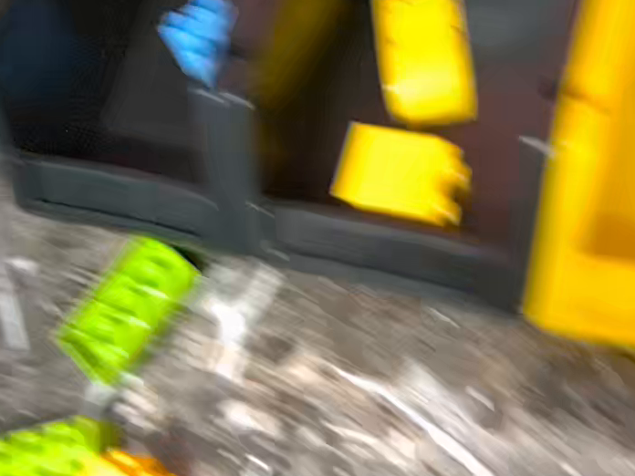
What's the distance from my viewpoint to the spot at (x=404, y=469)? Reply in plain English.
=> Seen from the camera, the spot at (x=404, y=469) lies at a depth of 0.24 m.
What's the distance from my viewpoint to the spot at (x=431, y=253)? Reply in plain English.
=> Seen from the camera, the spot at (x=431, y=253) lies at a depth of 0.23 m.
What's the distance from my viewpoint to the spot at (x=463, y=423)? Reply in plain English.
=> Seen from the camera, the spot at (x=463, y=423) lies at a depth of 0.24 m.
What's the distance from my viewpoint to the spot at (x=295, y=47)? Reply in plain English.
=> Seen from the camera, the spot at (x=295, y=47) lies at a depth of 0.26 m.
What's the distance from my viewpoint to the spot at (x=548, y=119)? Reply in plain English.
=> Seen from the camera, the spot at (x=548, y=119) lies at a depth of 0.19 m.
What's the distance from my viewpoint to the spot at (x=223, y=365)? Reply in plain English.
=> Seen from the camera, the spot at (x=223, y=365) lies at a depth of 0.28 m.
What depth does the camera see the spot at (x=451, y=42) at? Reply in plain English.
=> The distance from the camera to the spot at (x=451, y=42) is 0.28 m.
